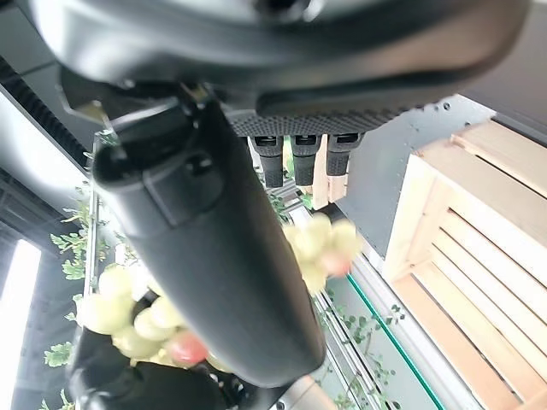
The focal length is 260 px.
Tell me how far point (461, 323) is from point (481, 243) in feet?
0.660

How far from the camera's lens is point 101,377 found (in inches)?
5.41

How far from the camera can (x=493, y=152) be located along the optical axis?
33.4cm

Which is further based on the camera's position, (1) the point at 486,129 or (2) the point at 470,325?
(2) the point at 470,325

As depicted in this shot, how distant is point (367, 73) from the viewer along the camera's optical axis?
0.161 feet

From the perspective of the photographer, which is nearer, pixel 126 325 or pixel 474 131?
pixel 126 325

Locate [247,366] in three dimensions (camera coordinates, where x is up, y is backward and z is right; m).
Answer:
(-0.050, -0.082, -0.008)

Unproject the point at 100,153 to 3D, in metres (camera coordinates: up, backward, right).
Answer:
(0.012, -0.055, -0.037)

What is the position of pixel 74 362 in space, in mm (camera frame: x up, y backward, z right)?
(-84, -141, -108)

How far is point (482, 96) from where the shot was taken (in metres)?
0.380

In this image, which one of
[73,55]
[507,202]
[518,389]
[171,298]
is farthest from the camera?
[518,389]

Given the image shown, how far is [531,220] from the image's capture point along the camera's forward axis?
0.895 ft

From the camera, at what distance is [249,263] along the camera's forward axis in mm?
64

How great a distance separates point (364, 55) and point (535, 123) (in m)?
0.444

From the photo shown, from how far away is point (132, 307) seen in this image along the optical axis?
165 mm

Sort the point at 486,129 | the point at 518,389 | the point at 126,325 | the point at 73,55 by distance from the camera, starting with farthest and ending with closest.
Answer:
the point at 518,389 > the point at 486,129 > the point at 126,325 > the point at 73,55

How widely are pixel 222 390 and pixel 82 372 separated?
0.085m

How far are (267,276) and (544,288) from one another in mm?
547

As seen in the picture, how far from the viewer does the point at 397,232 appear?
1.679 ft

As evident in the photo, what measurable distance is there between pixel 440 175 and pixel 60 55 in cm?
38.9

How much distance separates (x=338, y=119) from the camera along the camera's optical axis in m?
0.079

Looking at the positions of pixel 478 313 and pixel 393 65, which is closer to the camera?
pixel 393 65
